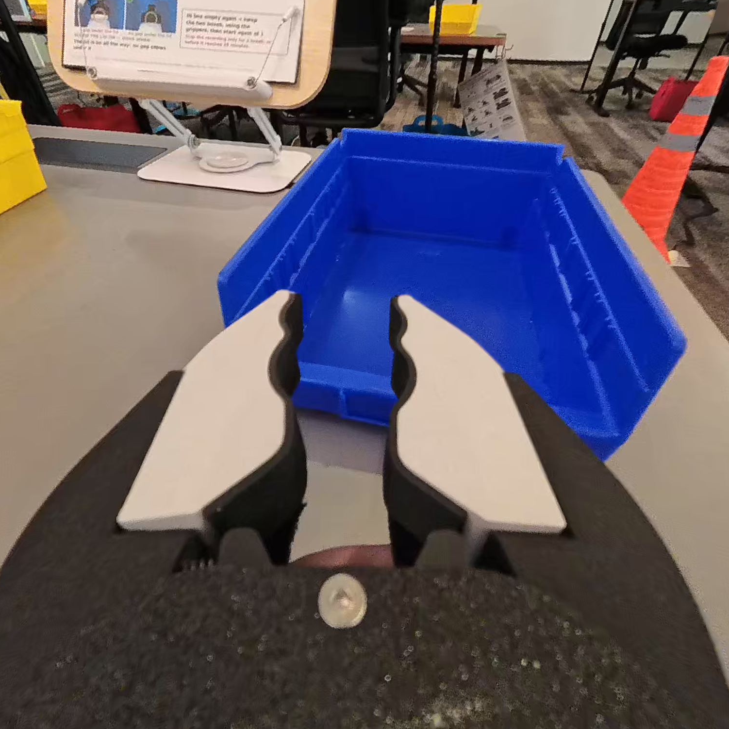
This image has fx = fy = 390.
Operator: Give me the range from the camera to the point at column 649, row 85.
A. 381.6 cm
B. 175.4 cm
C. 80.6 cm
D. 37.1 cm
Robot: A
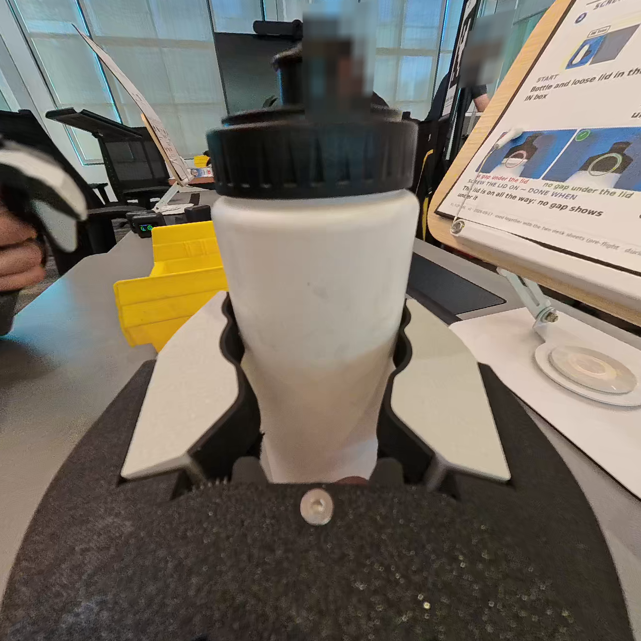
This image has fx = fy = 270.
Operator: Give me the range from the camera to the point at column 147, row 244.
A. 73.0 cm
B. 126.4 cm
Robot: A
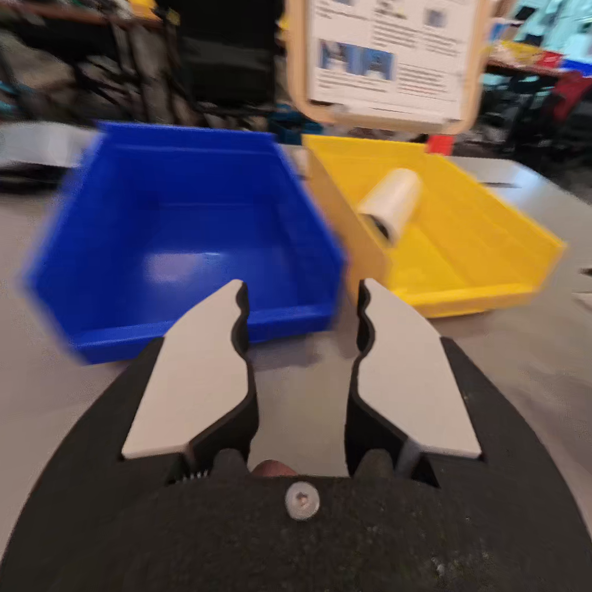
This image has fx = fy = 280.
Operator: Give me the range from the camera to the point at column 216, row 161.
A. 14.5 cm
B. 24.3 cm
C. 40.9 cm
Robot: C
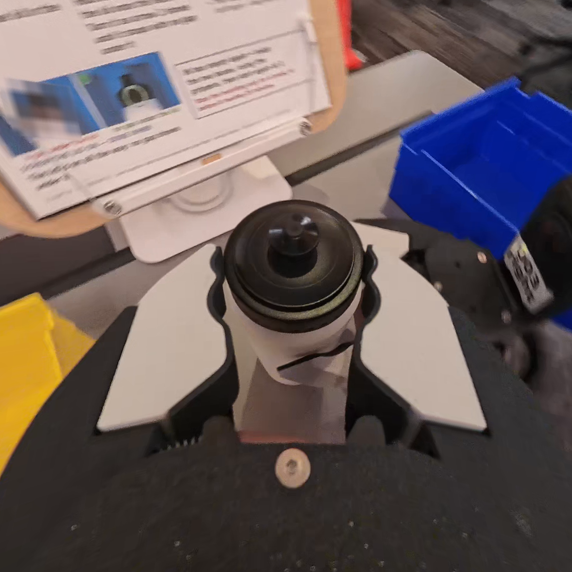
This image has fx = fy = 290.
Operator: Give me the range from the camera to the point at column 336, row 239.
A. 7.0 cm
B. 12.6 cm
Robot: B
